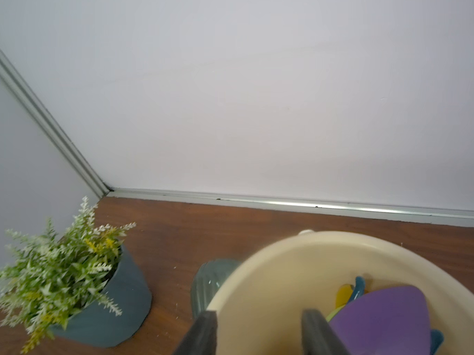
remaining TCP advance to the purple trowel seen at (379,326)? ~64 mm
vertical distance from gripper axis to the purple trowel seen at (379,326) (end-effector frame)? Down by 92 mm
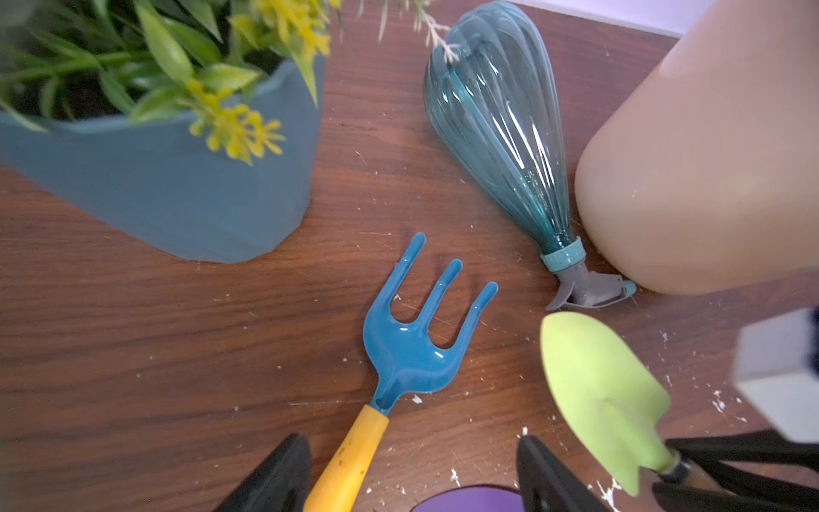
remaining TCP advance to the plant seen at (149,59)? ~28 mm
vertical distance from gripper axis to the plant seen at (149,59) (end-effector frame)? Up by 101 mm
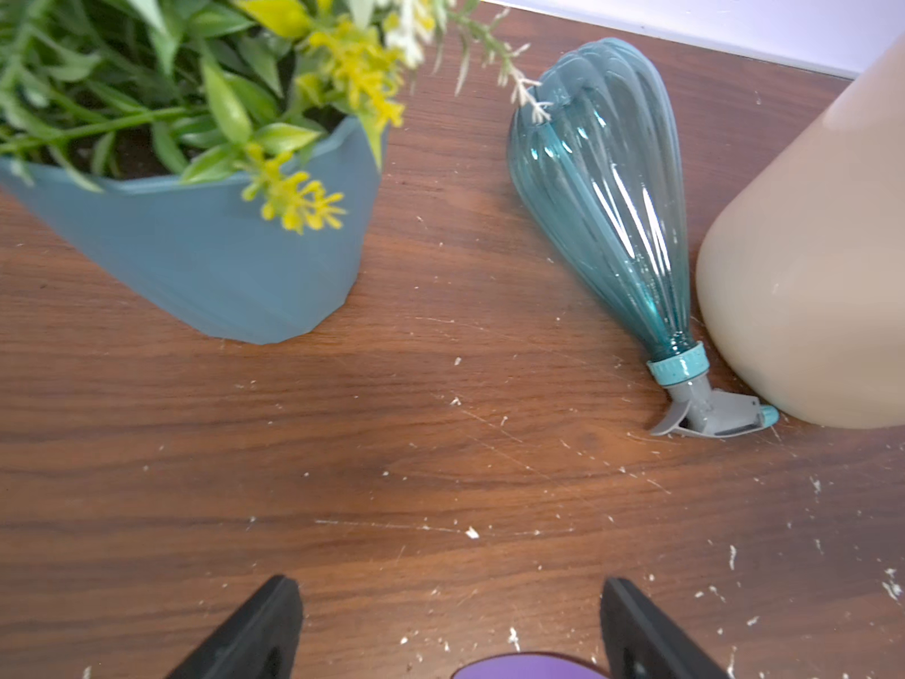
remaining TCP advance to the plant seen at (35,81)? ~34 mm
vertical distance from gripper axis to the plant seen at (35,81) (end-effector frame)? Up by 102 mm
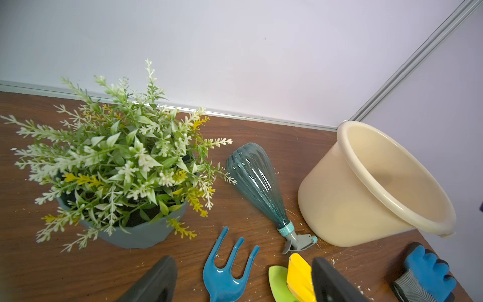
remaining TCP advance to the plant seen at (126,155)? ~57 mm
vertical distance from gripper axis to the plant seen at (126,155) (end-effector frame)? Up by 33 mm
